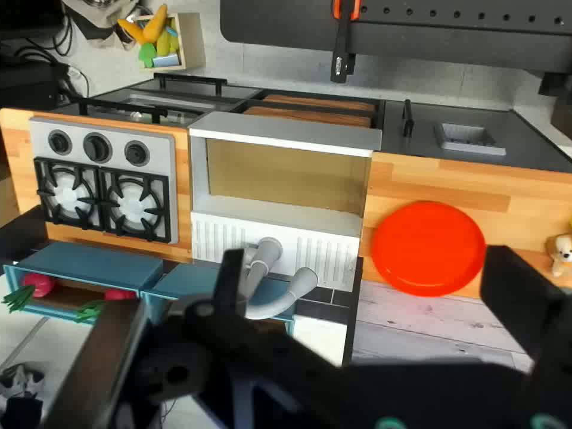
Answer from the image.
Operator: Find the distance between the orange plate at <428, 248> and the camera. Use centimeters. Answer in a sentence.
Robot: The camera is separated from the orange plate at <428, 248> by 76.3 cm.
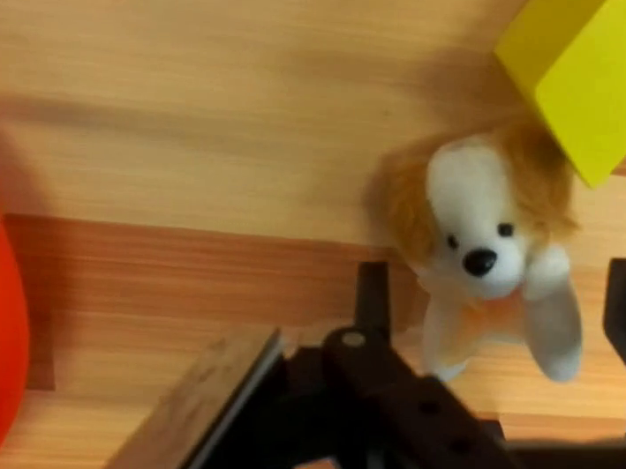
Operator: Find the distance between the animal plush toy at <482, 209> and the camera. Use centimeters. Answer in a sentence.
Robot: The camera is separated from the animal plush toy at <482, 209> by 15.6 cm.
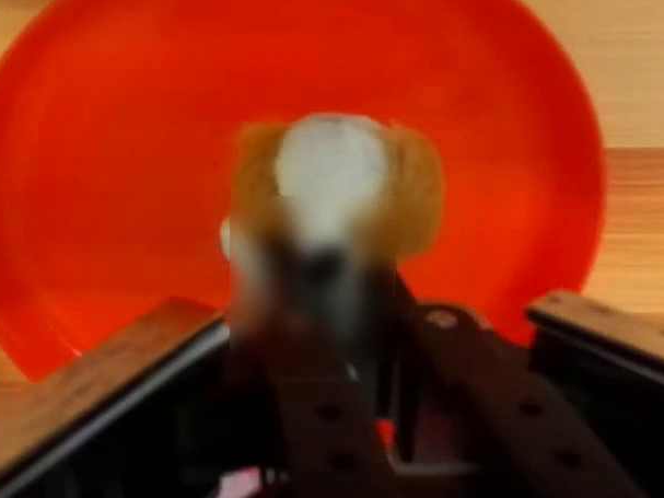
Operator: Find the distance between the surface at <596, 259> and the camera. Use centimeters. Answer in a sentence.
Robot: The camera is separated from the surface at <596, 259> by 29.2 cm.
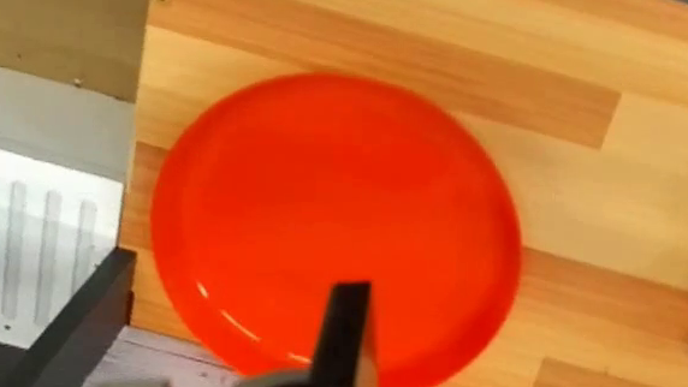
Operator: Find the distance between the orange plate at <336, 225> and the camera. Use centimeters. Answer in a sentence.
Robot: The camera is separated from the orange plate at <336, 225> by 45.9 cm.
